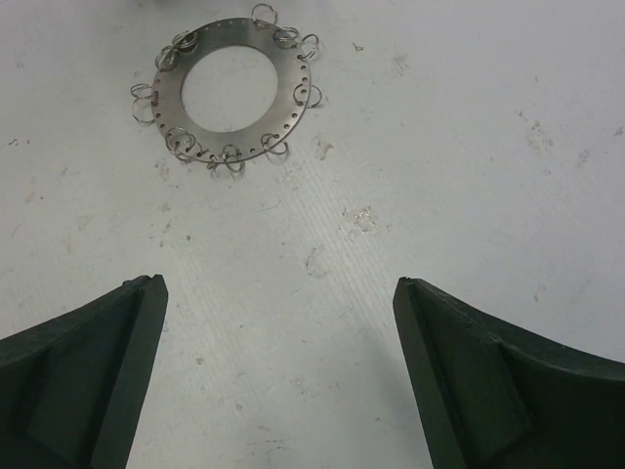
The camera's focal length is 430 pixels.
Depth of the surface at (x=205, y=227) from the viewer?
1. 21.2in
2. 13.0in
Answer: 2. 13.0in
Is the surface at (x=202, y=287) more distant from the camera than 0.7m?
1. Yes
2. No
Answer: 2. No
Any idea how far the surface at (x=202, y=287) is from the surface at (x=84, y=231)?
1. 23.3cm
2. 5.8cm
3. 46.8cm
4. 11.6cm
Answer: 4. 11.6cm
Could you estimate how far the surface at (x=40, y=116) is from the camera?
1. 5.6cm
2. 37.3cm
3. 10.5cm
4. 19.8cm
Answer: 2. 37.3cm
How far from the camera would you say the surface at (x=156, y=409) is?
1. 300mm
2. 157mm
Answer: 1. 300mm
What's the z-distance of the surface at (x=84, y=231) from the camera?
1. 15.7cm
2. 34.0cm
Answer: 2. 34.0cm
